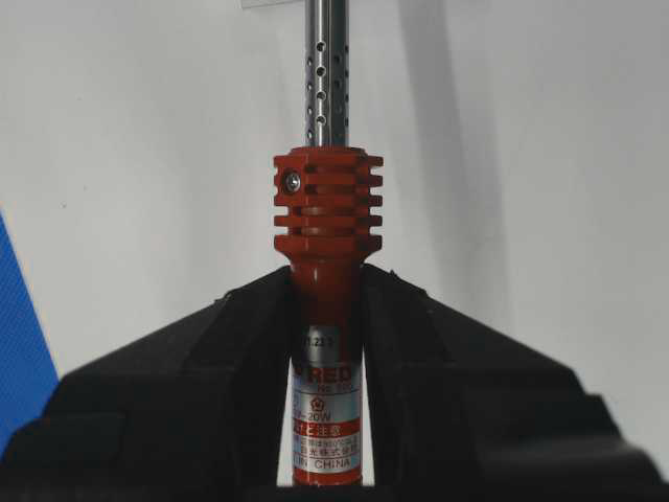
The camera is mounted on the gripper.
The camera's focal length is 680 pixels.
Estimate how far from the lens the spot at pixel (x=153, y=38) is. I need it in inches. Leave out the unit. 7.8
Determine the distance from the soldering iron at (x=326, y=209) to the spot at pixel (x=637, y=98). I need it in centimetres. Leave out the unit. 12.8
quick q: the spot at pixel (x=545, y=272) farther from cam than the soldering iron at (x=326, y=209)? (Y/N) Y
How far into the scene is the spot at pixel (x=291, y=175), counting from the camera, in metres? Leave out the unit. 0.153
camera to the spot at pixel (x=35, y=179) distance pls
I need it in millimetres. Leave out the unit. 210
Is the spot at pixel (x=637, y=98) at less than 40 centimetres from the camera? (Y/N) Y
